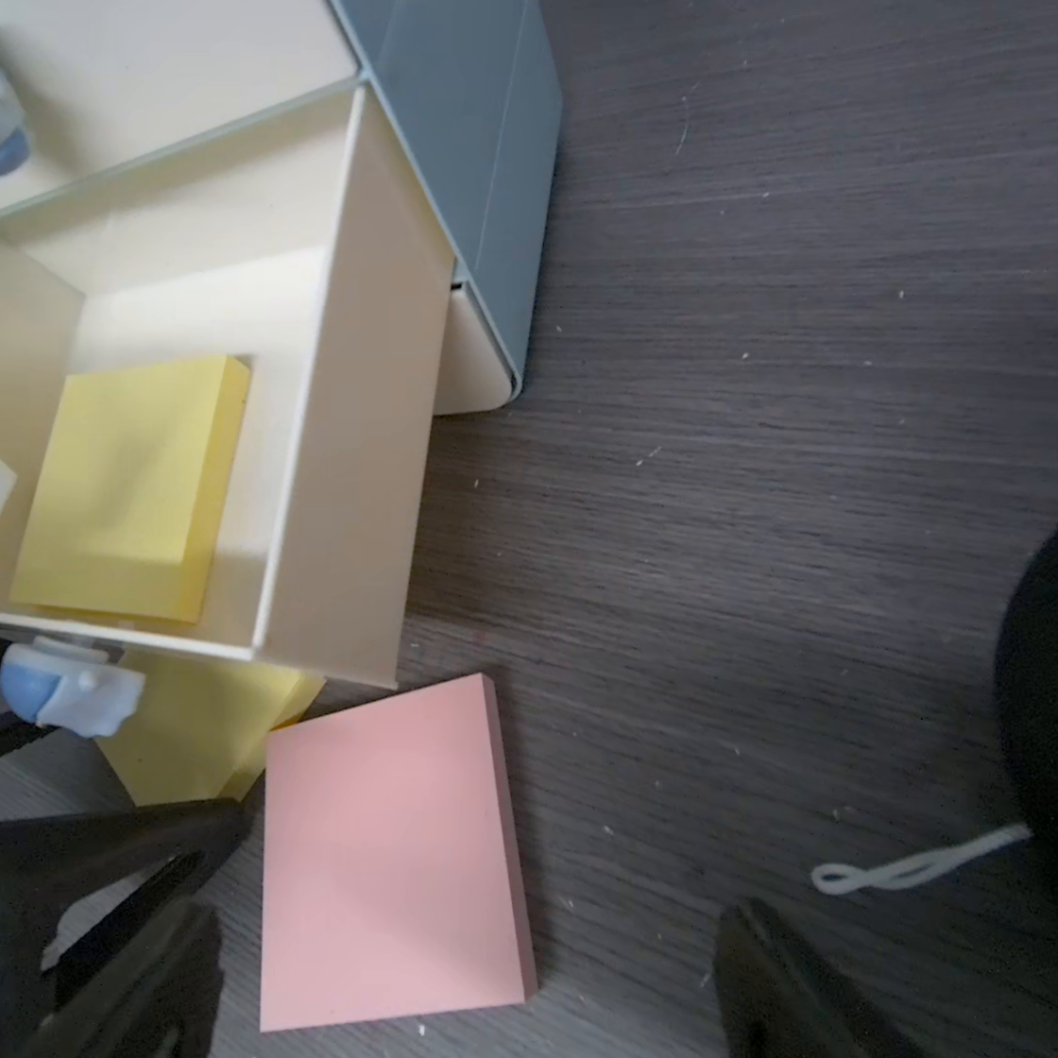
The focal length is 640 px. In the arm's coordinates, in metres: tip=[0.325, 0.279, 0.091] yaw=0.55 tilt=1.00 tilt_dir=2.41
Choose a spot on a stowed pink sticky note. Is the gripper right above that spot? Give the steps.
Stowed pink sticky note: pixel (395, 929)
Where the gripper would land: (608, 922)
Gap right in the picture ≈ -0.055 m
Gap up in the picture ≈ -0.002 m
Picture right, in the arm's axes = (cos(yaw), sin(yaw)) = (cos(0.55), sin(0.55)) = (0.853, 0.523)
Picture up, in the arm's axes = (-sin(yaw), cos(yaw)) = (-0.523, 0.853)
Move = gap right × picture right + gap up × picture up = -0.055 × (0.853, 0.523) + (-0.002) × (-0.523, 0.853) = (-0.046, -0.030) m
New position = tip + move = (0.325, 0.279) + (-0.046, -0.030) = (0.279, 0.249) m
Distance to move = √((-0.046)² + (-0.030)²) = 0.055 m
Lined up (within 0.02 m)? 0.055 ≥ 0.02, so no
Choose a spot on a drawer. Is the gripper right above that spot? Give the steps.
Drawer: pixel (263, 247)
Where the gripper would land: (608, 922)
Gap right in the picture ≈ -0.077 m
Gap up in the picture ≈ 0.179 m
Picture right, in the arm's axes = (cos(yaw), sin(yaw)) = (cos(0.55), sin(0.55)) = (0.853, 0.523)
Picture up, in the arm's axes = (-sin(yaw), cos(yaw)) = (-0.523, 0.853)
Move = gap right × picture right + gap up × picture up = -0.077 × (0.853, 0.523) + 0.179 × (-0.523, 0.853) = (-0.159, 0.112) m
New position = tip + move = (0.325, 0.279) + (-0.159, 0.112) = (0.166, 0.391) m
Distance to move = √((-0.159)² + 0.112²) = 0.194 m
Lined up (within 0.02 m)? 0.194 ≥ 0.02, so no
